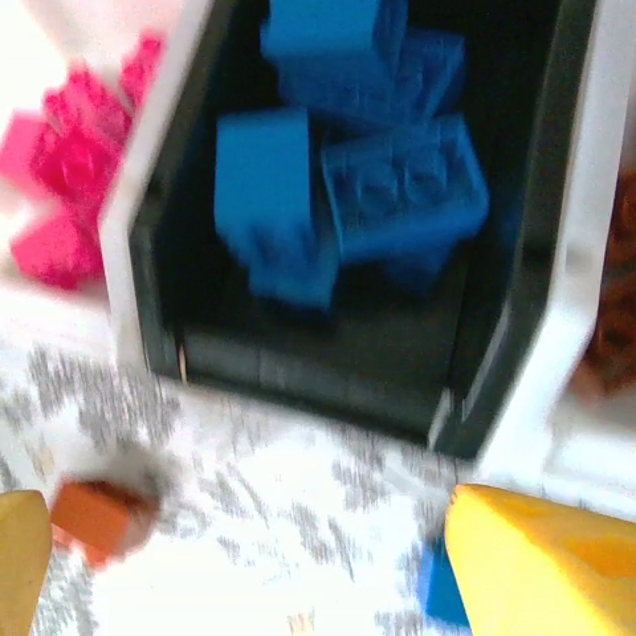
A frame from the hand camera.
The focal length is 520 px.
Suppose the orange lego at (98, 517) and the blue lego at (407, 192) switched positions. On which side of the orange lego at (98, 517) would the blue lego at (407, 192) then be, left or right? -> left
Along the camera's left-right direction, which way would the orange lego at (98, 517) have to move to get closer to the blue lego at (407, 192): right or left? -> right
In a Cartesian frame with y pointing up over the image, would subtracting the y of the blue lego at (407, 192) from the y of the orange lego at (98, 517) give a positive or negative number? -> negative
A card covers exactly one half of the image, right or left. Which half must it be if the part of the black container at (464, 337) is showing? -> left
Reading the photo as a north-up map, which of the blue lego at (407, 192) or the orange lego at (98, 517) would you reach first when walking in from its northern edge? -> the blue lego
